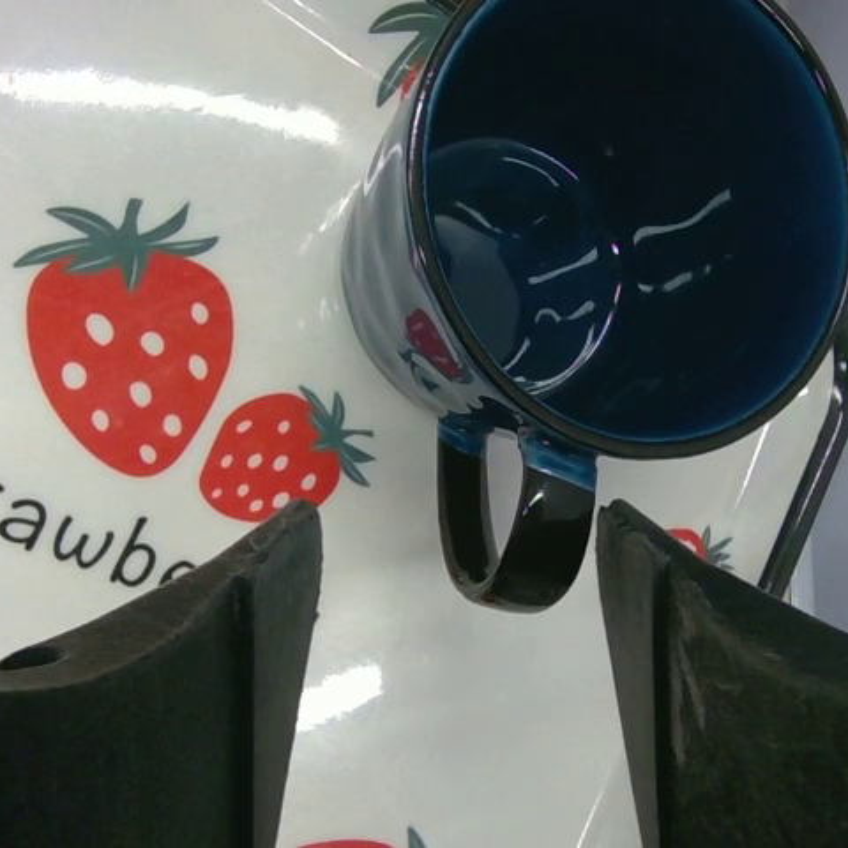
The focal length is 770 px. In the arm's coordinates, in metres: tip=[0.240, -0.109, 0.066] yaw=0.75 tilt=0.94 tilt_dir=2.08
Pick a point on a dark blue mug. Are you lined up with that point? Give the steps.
Dark blue mug: at (599, 239)
Where the gripper would land if lowered vertically: (393, 495)
Gap right in the picture ≈ 0.053 m
Gap up in the picture ≈ 0.069 m
Picture right, in the arm's axes = (cos(yaw), sin(yaw)) = (cos(0.75), sin(0.75)) = (0.732, 0.682)
Picture up, in the arm's axes = (-sin(yaw), cos(yaw)) = (-0.682, 0.732)
Move = gap right · picture right + gap up · picture up = 0.053 · (0.732, 0.682) + 0.069 · (-0.682, 0.732) = (-0.008, 0.087) m
Target = tip + move = (0.240, -0.109) + (-0.008, 0.087) = (0.232, -0.022) m
Distance to move = √((-0.008)² + 0.087²) = 0.087 m
Lined up (within 0.02 m)? 0.087 ≥ 0.02, so no
